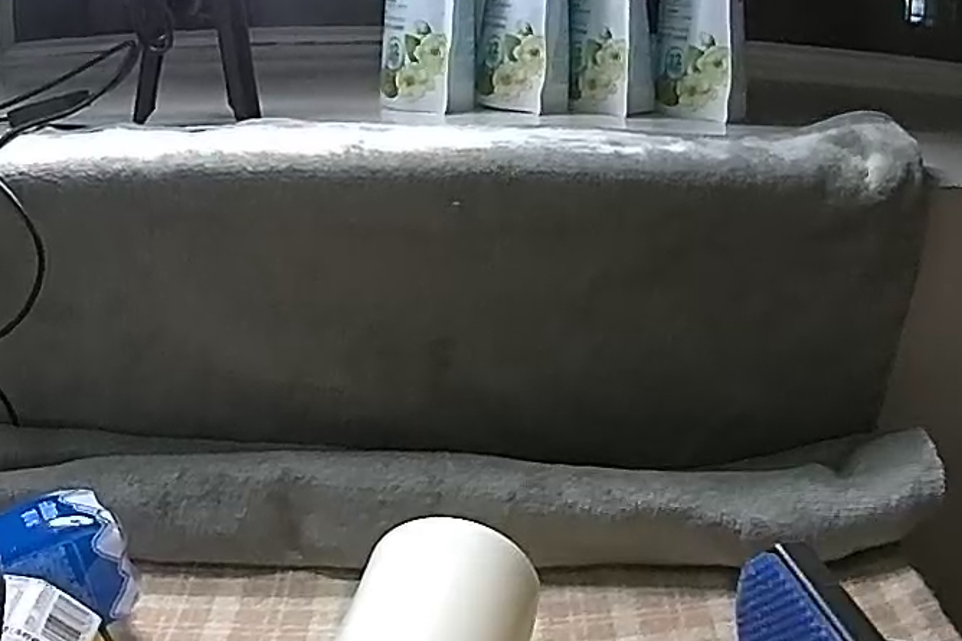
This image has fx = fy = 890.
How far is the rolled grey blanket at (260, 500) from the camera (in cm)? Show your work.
Physical size ≈ 5.9 cm
Endpoints: (260, 567), (261, 449)
Size in pixels = √((261 − 260)² + (567 − 449)²) = 118 px
Distance = focal length × physical size / size in pixels = 890 × 5.9 / 118 = 44.5 cm
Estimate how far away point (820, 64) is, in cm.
112.2
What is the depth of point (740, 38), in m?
0.542
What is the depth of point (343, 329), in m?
0.436
